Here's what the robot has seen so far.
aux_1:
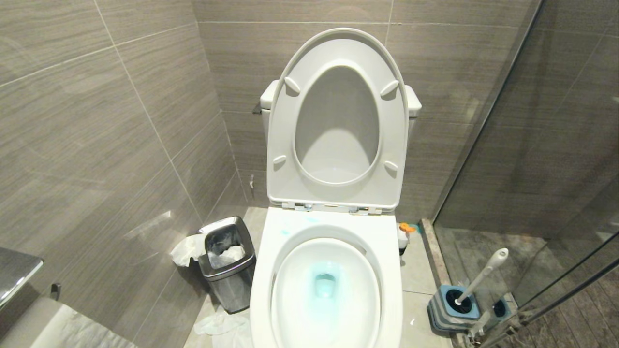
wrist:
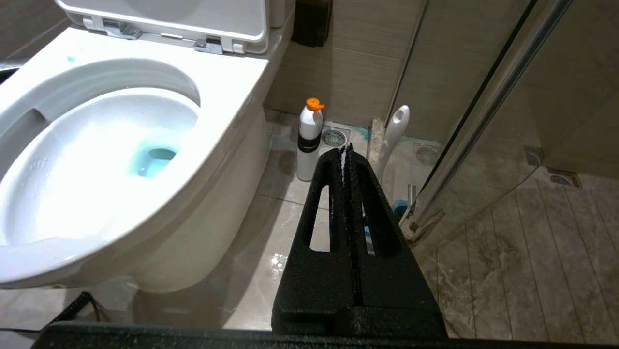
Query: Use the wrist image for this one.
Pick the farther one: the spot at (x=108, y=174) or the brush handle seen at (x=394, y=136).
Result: Probably the spot at (x=108, y=174).
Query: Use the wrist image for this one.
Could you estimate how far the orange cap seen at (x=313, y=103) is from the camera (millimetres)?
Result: 742 millimetres from the camera.
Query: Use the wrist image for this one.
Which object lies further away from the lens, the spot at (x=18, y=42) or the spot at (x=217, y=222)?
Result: Farther: the spot at (x=18, y=42)
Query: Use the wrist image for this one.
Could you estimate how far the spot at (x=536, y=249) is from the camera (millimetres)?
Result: I'd say 830 millimetres.
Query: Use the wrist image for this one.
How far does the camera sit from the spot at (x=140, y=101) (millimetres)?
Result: Somewhere near 618 millimetres.
